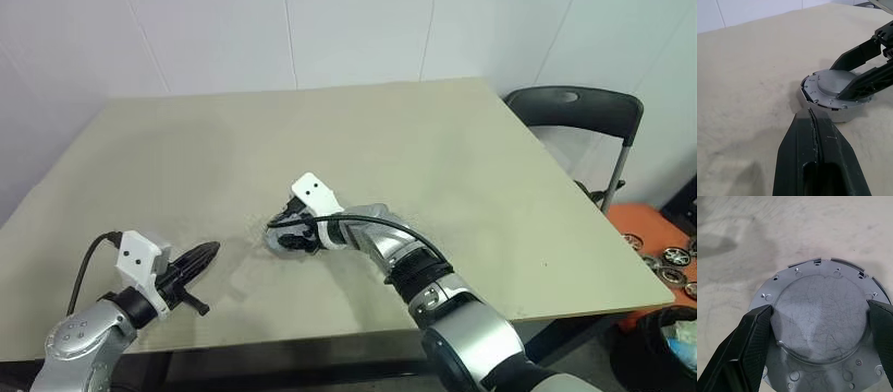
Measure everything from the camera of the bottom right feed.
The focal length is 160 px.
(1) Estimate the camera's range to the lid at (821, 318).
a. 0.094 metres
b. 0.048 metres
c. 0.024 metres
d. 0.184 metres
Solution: a
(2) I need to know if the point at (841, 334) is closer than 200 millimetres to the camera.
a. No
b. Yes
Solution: b
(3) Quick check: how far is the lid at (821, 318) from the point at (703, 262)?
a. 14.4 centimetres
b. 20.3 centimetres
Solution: a
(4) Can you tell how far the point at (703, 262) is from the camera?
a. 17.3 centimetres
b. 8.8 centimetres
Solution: a
